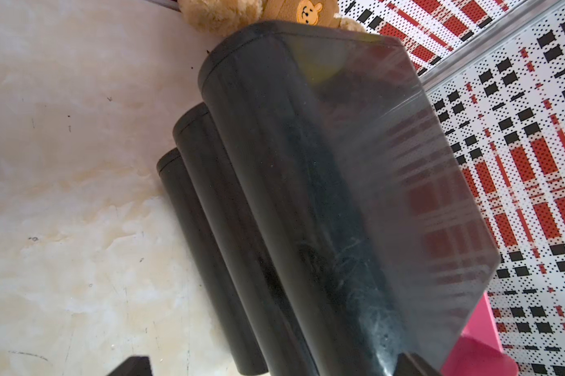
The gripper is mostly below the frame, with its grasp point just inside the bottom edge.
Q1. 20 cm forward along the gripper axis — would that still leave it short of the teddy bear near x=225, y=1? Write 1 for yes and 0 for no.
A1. 1

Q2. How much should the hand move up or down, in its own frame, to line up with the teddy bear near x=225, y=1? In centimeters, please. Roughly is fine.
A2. The TCP, moving up or down in gripper coordinates to center on the teddy bear near x=225, y=1, needs to go 14 cm up.

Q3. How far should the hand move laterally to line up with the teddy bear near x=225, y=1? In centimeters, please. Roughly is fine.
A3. The lateral shift required before the jaws line up with the teddy bear near x=225, y=1 is 4 cm to the left.

